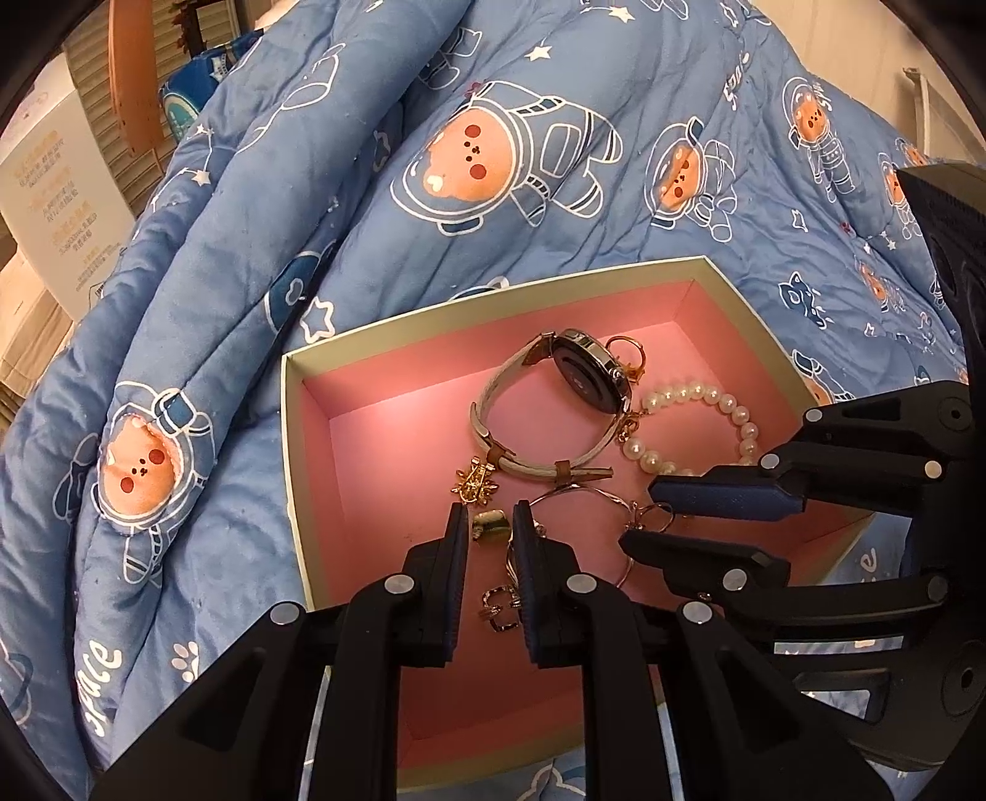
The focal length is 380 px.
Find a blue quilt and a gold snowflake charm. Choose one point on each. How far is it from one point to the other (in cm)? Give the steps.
Blue quilt: at (392, 157), depth ≈ 17.2 cm
Gold snowflake charm: at (474, 488), depth ≈ 14.5 cm
Offset in the image plane ≈ 18.1 cm
Depth offset = 17.2 - 14.5 = 2.7 cm
Straight-line distance = √(offset in the image plane² + depth offset²) = √(18.1² + 2.7²) = 18.3 cm
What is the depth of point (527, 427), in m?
0.16
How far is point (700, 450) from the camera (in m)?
0.16
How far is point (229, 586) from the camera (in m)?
0.12
